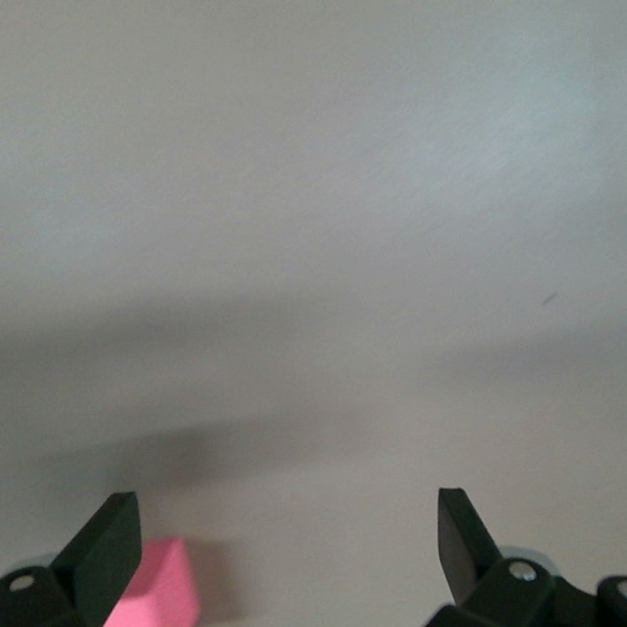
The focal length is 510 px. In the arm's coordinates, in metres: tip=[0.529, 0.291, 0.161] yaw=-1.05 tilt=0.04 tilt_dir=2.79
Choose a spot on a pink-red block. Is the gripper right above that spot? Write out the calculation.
Pink-red block: pixel (158, 597)
Where the gripper would land: (312, 371)
Error right in the picture ≈ -0.091 m
Error up in the picture ≈ -0.127 m
Picture right, in the arm's axes = (cos(yaw), sin(yaw)) = (cos(-1.05), sin(-1.05)) = (0.498, -0.867)
Picture up, in the arm's axes = (-sin(yaw), cos(yaw)) = (0.867, 0.498)
Move = error right × picture right + error up × picture up = -0.091 × (0.498, -0.867) + (-0.127) × (0.867, 0.498) = (-0.155, 0.016) m
Goal = tip + move = (0.529, 0.291) + (-0.155, 0.016) = (0.374, 0.307) m
Distance to move = √((-0.155)² + 0.016²) = 0.156 m
Lined up (within 0.02 m)? 0.156 ≥ 0.02, so no
